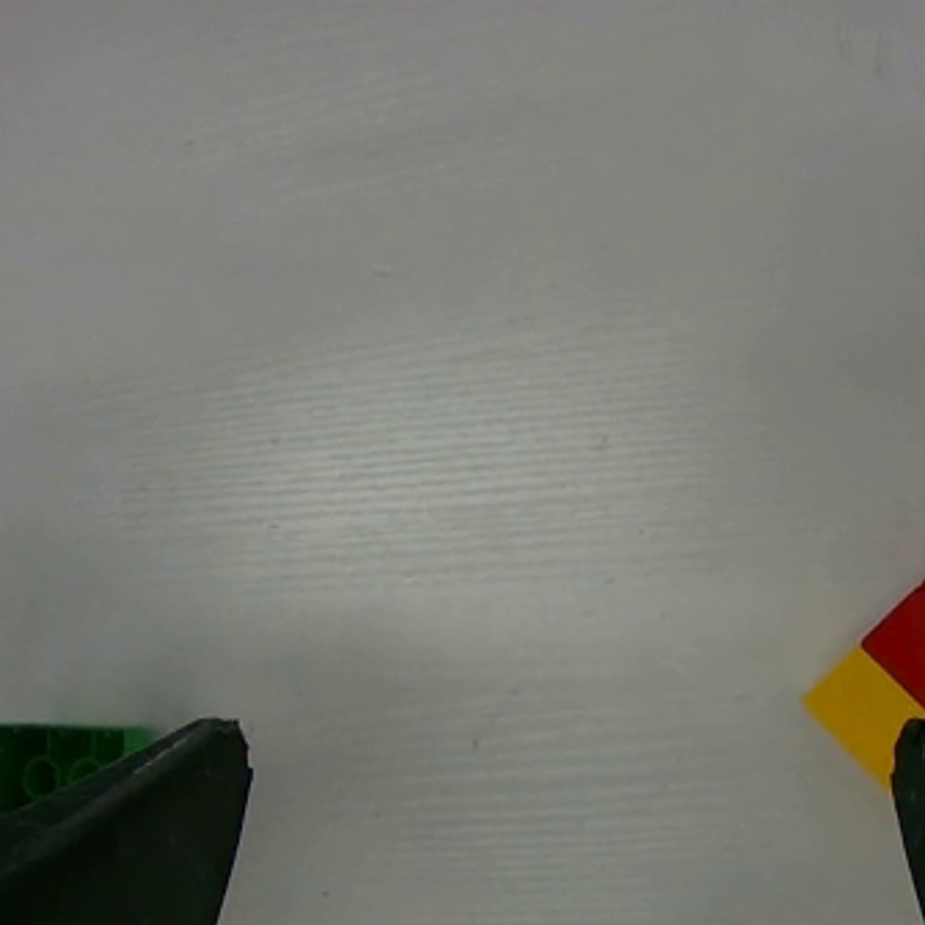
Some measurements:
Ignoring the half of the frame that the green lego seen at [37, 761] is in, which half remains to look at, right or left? right
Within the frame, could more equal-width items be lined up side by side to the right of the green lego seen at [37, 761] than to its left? yes
